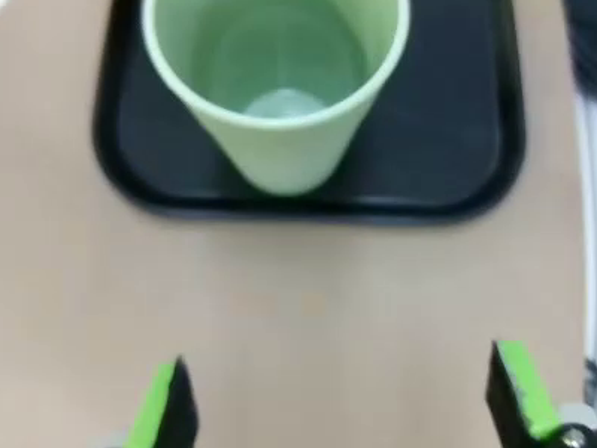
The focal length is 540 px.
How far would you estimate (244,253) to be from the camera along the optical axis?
31.6cm

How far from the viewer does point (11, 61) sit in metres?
0.33

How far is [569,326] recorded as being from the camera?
30.9cm

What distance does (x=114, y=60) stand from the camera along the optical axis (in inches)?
12.59

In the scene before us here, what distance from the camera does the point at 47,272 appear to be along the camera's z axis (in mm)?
314

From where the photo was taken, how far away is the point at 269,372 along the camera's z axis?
308mm

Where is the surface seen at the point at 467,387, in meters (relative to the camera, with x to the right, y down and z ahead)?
(0.100, 0.098, 0.306)

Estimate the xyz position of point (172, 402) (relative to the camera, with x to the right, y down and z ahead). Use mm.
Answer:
(-28, 40, 115)

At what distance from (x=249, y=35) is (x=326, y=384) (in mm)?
196

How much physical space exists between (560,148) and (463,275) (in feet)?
0.35

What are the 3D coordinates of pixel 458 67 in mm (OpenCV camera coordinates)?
(102, -98, 328)

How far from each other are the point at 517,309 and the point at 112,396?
24.8 centimetres

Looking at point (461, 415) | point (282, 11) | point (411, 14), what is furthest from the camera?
point (411, 14)

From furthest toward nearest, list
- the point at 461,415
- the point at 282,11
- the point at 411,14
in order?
the point at 411,14 → the point at 461,415 → the point at 282,11

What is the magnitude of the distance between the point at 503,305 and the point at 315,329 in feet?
0.37

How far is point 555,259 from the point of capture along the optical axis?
314 mm

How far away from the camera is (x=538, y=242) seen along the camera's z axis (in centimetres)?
31.6

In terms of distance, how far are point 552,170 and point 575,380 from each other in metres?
0.13

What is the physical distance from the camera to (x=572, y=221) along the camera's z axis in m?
0.32

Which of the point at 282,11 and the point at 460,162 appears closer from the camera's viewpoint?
the point at 282,11

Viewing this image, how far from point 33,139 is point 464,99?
10.93 inches

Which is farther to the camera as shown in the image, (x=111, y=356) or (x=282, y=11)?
(x=111, y=356)
